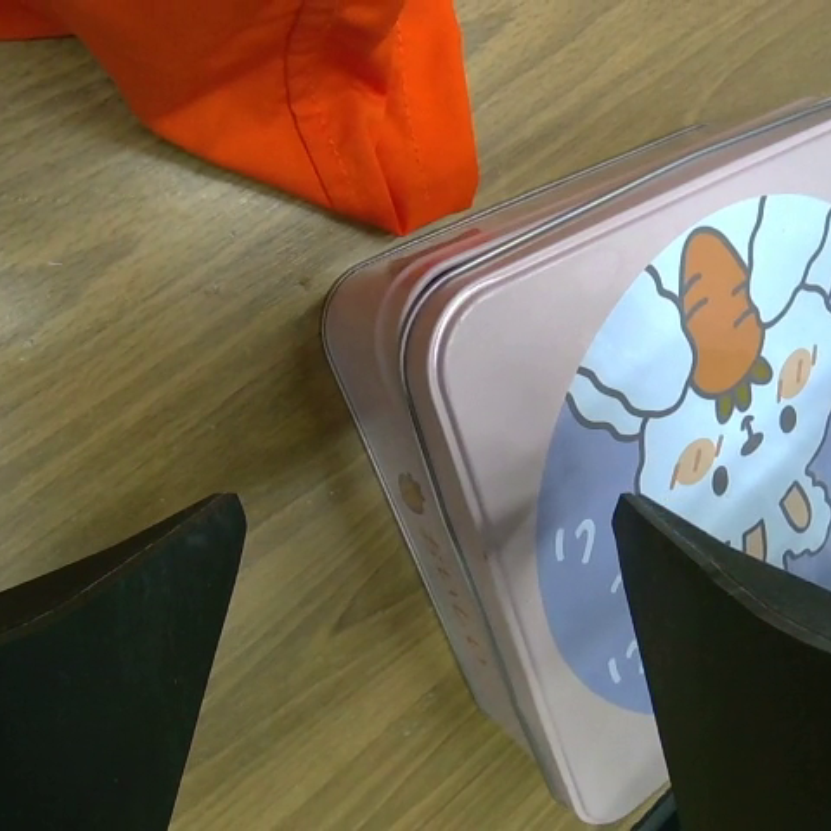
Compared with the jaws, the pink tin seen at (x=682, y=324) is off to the right.
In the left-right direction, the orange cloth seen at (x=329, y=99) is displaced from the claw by three centimetres left.
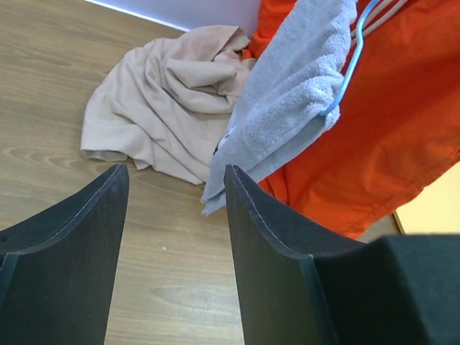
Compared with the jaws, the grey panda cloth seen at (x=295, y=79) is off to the right.
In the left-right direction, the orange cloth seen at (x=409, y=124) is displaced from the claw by twenty-two centimetres right.
